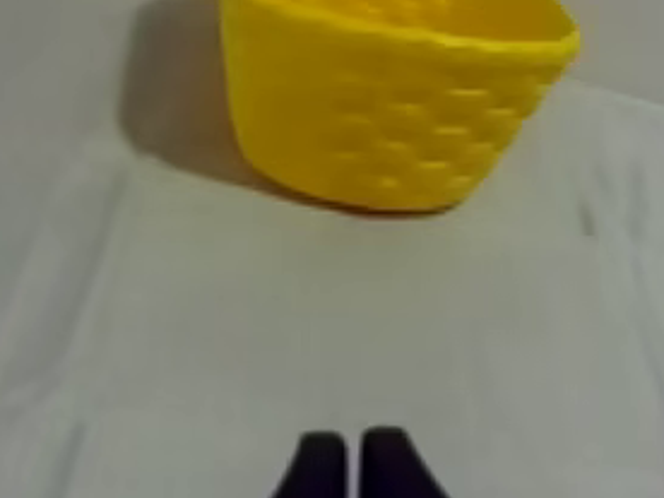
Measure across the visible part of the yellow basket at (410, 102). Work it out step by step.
Physical span: about 17.0 cm
Opposite edges: (222, 23), (554, 78)
Span in pixels = sqrt((554 - 222)^2 + (78 - 23)^2) = 337 px
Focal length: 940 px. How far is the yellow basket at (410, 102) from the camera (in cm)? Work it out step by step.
Distance = focal length * physical span / span in pixels = 940 * 17.0 / 337 = 47.4 cm
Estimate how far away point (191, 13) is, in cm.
65.2
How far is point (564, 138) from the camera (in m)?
0.622
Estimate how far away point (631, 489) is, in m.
0.385
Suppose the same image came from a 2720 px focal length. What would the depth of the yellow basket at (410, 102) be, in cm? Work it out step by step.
Distance = focal length * physical span / span in pixels = 2720 * 17.0 / 337 = 137.2 cm
